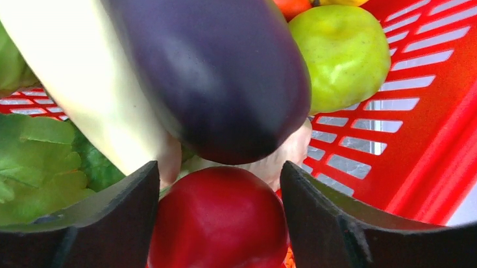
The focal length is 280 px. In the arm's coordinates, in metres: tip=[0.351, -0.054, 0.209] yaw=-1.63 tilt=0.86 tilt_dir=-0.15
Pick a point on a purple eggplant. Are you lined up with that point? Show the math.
Purple eggplant: at (209, 46)
Going straight down, the gripper lands at: (220, 166)
Offset right in the picture ~ -0.008 m
Offset up in the picture ~ 0.050 m
Picture right, in the arm's axes = (cos(yaw), sin(yaw)) = (cos(-1.63), sin(-1.63)) = (-0.059, -0.998)
Picture up, in the arm's axes = (-sin(yaw), cos(yaw)) = (0.998, -0.059)
Move = offset right * picture right + offset up * picture up = -0.008 * (-0.059, -0.998) + 0.050 * (0.998, -0.059) = (0.050, 0.005) m
Target = tip + move = (0.351, -0.054) + (0.050, 0.005) = (0.401, -0.049) m
Distance to move = sqrt(0.050**2 + 0.005**2) = 0.050 m
Lined up (within 0.02 m)? 0.050 >= 0.02, so no
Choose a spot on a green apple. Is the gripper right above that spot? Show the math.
Green apple: at (338, 34)
Going straight down, the gripper lands at: (220, 166)
Offset right in the picture ~ 0.073 m
Offset up in the picture ~ 0.076 m
Picture right, in the arm's axes = (cos(yaw), sin(yaw)) = (cos(-1.63), sin(-1.63)) = (-0.059, -0.998)
Picture up, in the arm's axes = (-sin(yaw), cos(yaw)) = (0.998, -0.059)
Move = offset right * picture right + offset up * picture up = 0.073 * (-0.059, -0.998) + 0.076 * (0.998, -0.059) = (0.072, -0.077) m
Target = tip + move = (0.351, -0.054) + (0.072, -0.077) = (0.423, -0.131) m
Distance to move = sqrt(0.072**2 + (-0.077)**2) = 0.105 m
Lined up (within 0.02 m)? 0.105 >= 0.02, so no
